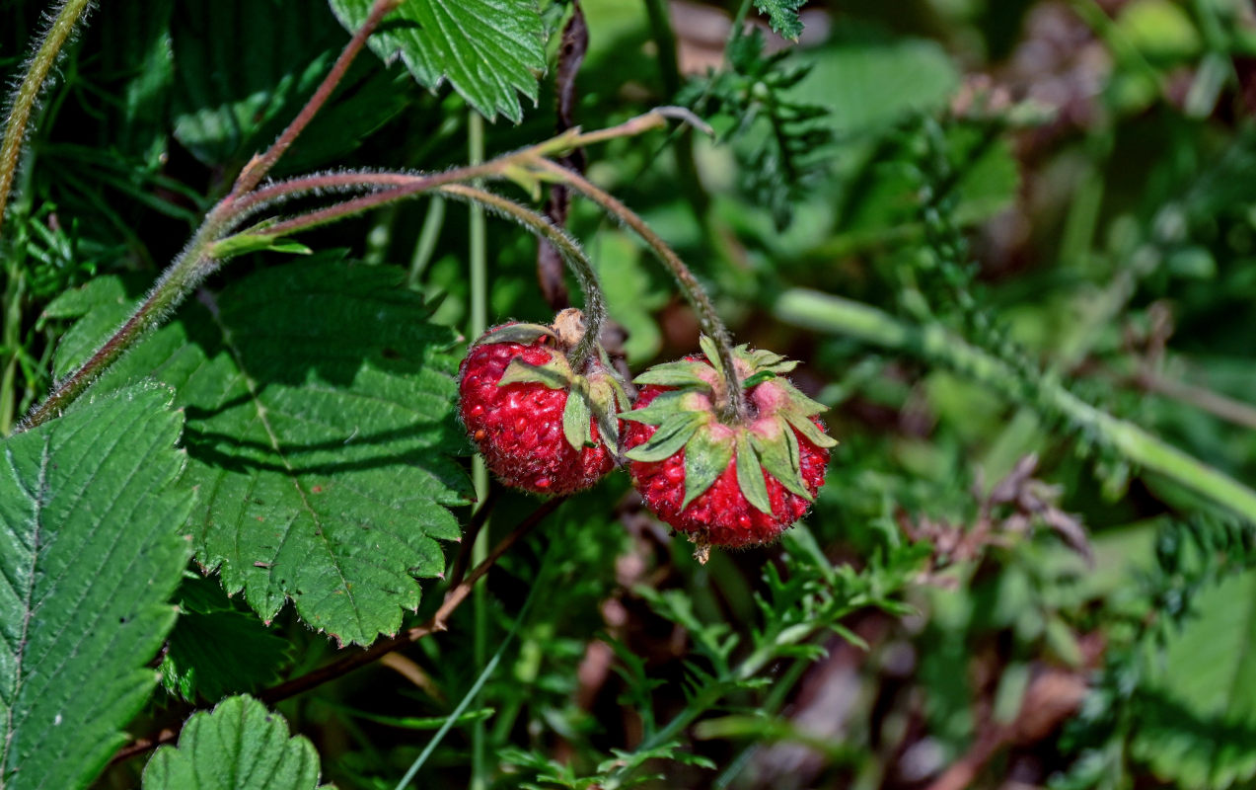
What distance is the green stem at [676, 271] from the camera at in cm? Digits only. 10.4
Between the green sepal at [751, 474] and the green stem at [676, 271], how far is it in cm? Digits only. 1.4
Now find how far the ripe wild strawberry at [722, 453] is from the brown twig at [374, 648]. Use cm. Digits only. 3.1
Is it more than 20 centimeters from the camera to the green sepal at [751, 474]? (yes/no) no
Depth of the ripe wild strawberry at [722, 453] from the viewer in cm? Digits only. 10.7
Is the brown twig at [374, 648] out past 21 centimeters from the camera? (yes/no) no
